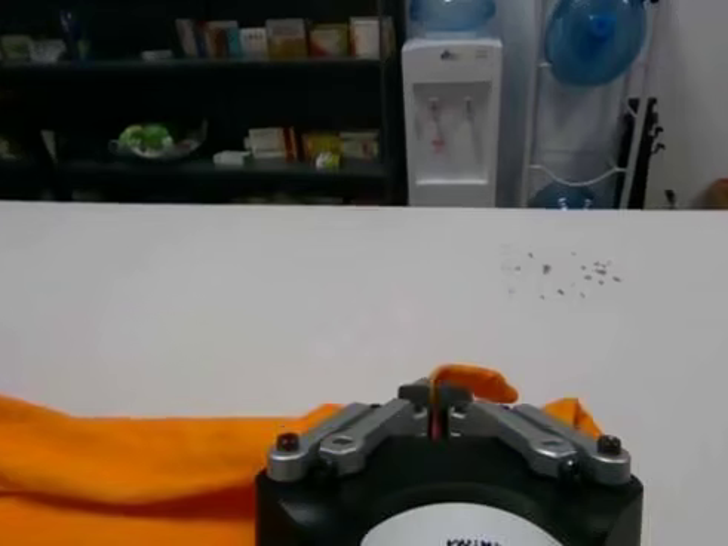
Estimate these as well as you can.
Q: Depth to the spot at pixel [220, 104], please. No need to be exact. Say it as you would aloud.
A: two hundred two centimetres
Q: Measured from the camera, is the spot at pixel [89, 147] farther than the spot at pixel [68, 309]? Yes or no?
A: yes
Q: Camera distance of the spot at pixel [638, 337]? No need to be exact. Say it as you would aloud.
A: thirty-nine centimetres
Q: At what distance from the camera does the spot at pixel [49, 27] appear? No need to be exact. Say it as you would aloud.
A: two hundred six centimetres
